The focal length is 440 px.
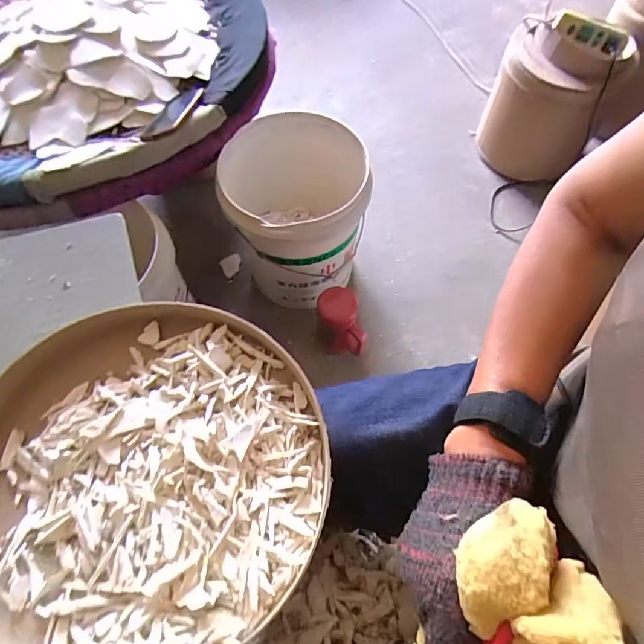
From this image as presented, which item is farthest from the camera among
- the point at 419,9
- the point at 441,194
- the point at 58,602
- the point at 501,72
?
the point at 419,9

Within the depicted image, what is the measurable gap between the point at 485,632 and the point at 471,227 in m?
1.001

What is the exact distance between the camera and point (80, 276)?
48.5cm

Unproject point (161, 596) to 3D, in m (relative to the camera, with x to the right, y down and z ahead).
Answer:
(-0.124, 0.213, 0.339)

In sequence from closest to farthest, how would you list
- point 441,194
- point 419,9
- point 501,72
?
point 501,72 < point 441,194 < point 419,9

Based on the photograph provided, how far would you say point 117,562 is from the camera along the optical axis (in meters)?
0.348

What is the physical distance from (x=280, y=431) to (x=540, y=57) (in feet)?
3.109

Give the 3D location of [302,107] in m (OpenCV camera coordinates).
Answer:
(-0.060, -0.680, 1.384)

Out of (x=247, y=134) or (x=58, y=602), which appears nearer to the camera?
(x=58, y=602)

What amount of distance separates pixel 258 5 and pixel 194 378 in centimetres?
91.8

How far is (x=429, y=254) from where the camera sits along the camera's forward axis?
1082 millimetres

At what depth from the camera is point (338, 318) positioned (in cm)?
89.6

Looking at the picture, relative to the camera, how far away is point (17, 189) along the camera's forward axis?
706 mm

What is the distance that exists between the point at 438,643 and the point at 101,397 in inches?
13.13

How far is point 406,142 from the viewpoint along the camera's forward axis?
47.93 inches

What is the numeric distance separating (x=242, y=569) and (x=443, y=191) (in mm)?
1013

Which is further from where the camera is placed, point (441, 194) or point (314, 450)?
point (441, 194)

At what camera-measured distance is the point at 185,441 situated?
1.253 feet

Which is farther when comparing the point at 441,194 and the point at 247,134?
the point at 441,194

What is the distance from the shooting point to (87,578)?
0.345 metres

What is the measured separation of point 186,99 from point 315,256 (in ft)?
1.254

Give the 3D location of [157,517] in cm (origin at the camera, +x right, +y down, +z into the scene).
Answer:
(-13.7, 16.3, 36.4)

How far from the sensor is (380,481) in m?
0.414
